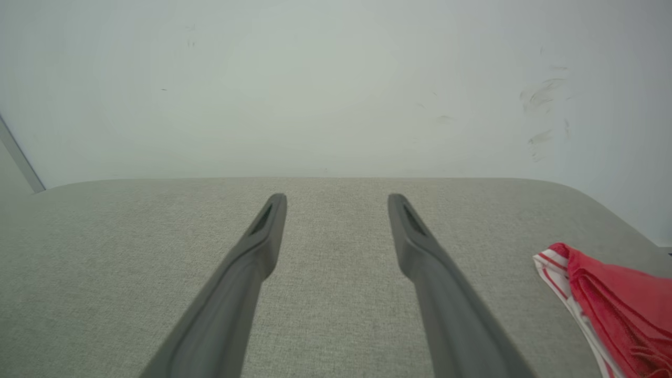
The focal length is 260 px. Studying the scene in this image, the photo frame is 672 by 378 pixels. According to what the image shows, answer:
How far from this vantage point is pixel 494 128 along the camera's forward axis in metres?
0.557

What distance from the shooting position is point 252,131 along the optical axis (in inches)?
24.73

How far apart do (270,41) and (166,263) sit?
46.4cm

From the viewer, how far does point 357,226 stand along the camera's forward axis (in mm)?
329

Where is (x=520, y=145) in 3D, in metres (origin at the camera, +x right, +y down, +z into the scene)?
(0.419, -0.096, 0.567)

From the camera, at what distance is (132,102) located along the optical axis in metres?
0.632

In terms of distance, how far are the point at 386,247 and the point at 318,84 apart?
40.8cm

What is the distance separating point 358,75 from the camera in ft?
1.777

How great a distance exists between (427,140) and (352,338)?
49.3 cm

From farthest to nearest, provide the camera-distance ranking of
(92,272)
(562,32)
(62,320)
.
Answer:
1. (562,32)
2. (92,272)
3. (62,320)

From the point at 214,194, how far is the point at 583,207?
22.51 inches

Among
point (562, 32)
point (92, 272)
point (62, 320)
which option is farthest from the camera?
point (562, 32)

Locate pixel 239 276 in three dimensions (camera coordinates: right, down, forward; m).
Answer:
(-0.026, 0.024, 0.068)

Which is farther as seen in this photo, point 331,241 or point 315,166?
point 315,166

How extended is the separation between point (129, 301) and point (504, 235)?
41.1 cm

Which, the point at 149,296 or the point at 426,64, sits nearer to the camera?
the point at 149,296

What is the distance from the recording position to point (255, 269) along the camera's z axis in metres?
0.074

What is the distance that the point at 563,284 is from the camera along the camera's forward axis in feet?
0.763

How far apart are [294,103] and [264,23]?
16.6 centimetres

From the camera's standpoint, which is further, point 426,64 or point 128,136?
point 128,136

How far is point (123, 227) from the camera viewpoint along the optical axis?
358mm

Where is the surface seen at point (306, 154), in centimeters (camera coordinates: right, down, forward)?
(-6.9, -8.2, 64.1)

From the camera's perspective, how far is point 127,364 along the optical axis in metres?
0.195
